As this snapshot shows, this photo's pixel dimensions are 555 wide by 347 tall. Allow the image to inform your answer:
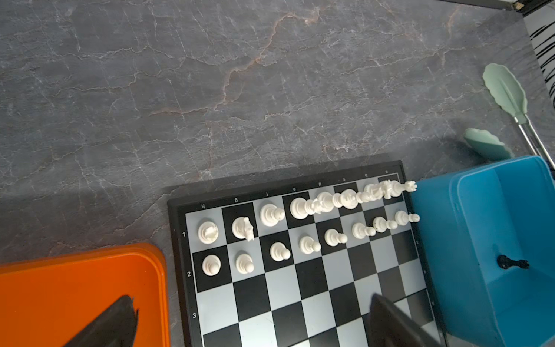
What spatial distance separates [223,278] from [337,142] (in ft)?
0.646

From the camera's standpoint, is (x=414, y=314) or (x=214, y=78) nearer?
(x=214, y=78)

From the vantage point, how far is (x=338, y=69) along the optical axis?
0.335 meters

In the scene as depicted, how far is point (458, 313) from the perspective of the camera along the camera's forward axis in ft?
1.011

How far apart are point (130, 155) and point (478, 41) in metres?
0.583

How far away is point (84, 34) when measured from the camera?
8.66 inches

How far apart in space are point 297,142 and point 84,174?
0.214 metres

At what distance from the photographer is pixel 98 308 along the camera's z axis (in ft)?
0.627

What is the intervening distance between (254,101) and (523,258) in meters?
0.449

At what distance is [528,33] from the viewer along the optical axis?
0.535m

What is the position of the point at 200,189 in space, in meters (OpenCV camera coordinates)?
(-0.077, 0.015, 0.241)

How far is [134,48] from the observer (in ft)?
0.776

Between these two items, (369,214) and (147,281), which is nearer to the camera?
(147,281)

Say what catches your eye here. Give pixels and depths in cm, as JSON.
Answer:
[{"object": "blue tray", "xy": [477, 208], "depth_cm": 38.7}]

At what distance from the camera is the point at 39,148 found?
0.634 ft

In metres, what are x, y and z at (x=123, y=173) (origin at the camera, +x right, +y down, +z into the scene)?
(-0.142, 0.000, 0.216)

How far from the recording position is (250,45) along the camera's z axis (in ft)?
0.947

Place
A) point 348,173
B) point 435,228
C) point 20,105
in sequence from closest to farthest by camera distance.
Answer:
point 20,105 → point 348,173 → point 435,228
